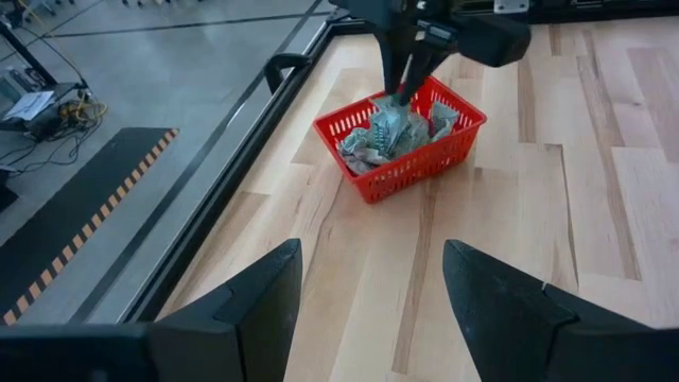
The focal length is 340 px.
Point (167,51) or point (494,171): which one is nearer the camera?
point (494,171)
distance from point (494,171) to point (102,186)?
6.9 feet
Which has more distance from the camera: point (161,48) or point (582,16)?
point (161,48)
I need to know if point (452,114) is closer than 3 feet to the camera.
yes
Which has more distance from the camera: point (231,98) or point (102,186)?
point (231,98)
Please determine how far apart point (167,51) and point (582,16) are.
10.6 feet
